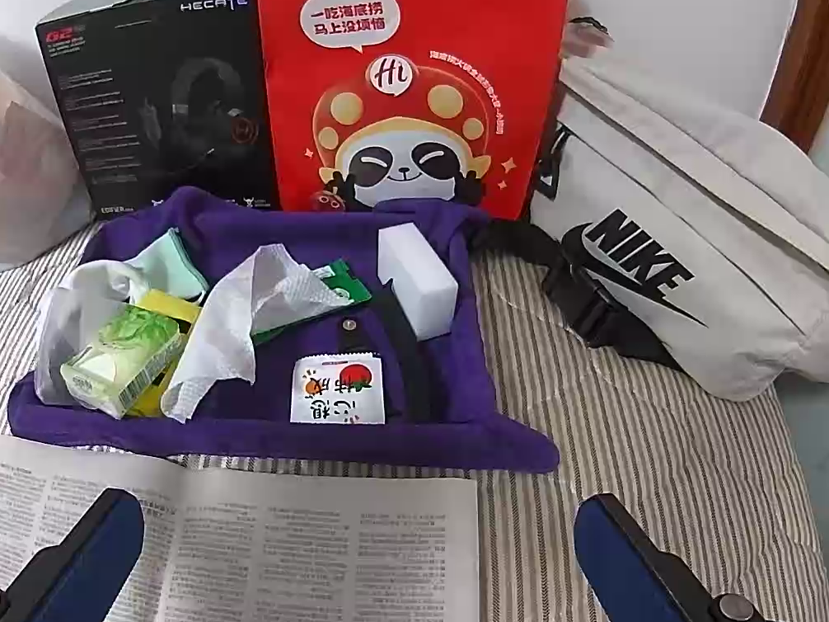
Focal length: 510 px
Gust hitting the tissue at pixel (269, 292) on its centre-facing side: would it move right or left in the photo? left
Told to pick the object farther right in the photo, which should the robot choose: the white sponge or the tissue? the white sponge
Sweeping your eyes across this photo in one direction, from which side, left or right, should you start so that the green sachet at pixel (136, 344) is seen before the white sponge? left
